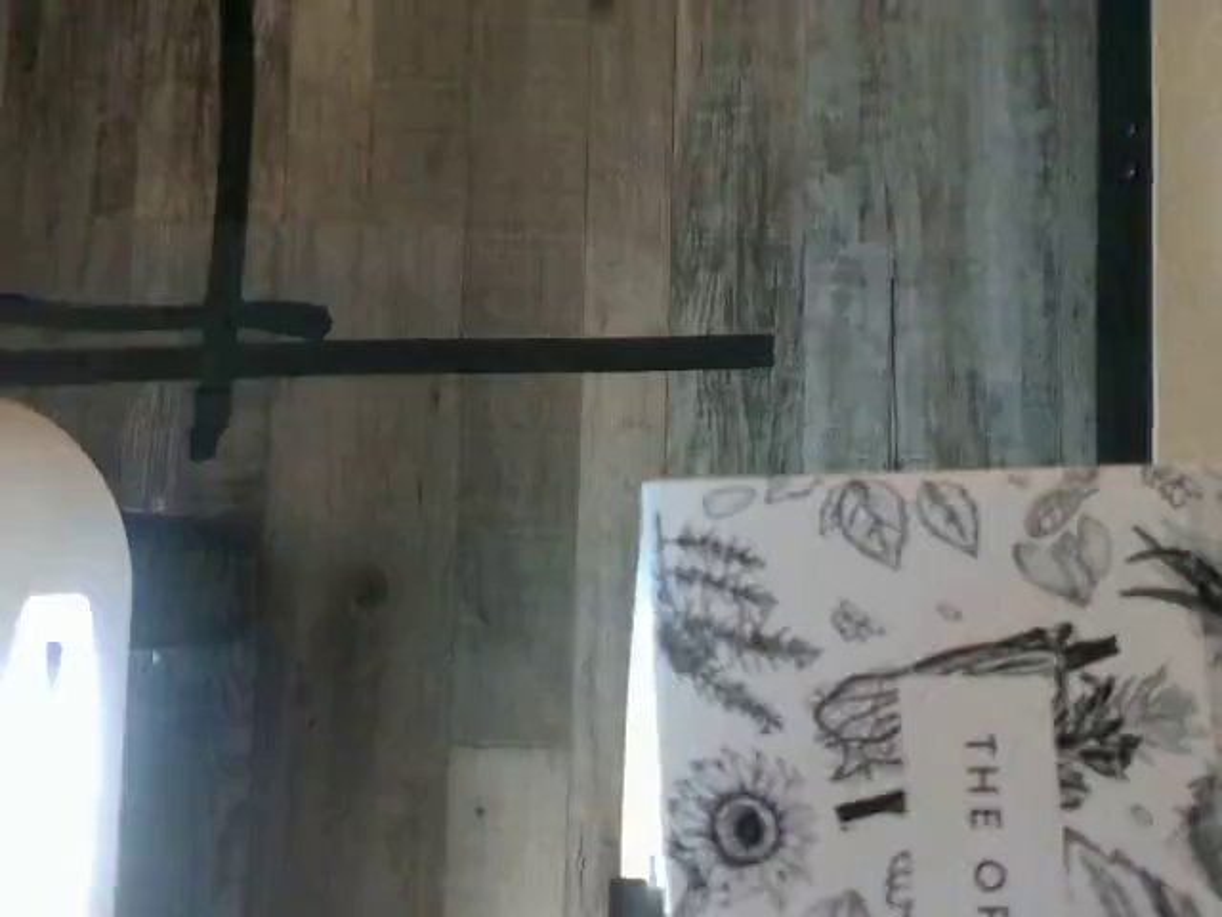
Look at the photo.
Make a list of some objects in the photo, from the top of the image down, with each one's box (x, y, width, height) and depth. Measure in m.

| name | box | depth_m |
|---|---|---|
| black tape strip | [191, 0, 65, 460] | 0.639 |
| black tape strip | [0, 294, 332, 46] | 0.625 |
| black tape strip | [0, 334, 773, 54] | 0.614 |
| white plastic object | [0, 401, 132, 516] | 0.342 |

